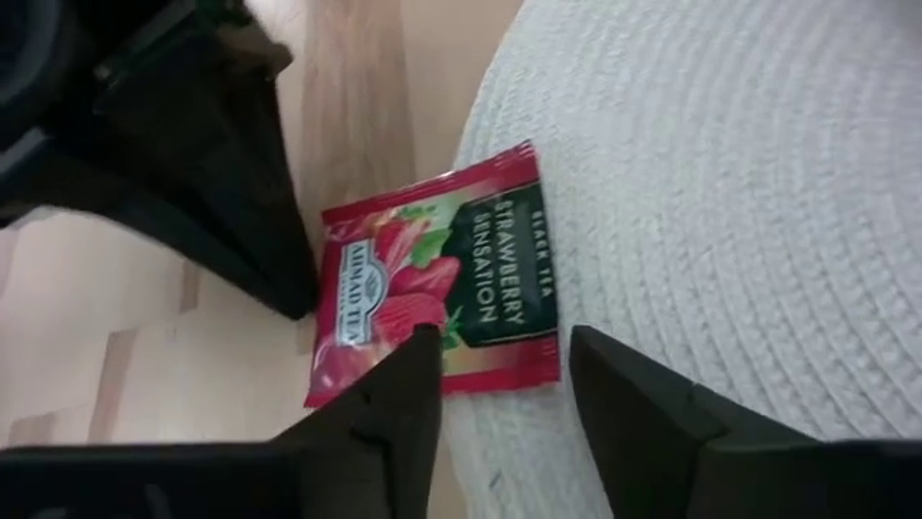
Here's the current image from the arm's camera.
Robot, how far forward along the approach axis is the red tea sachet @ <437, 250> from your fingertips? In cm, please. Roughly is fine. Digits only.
3
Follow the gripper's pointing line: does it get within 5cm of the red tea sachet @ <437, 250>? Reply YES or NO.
YES
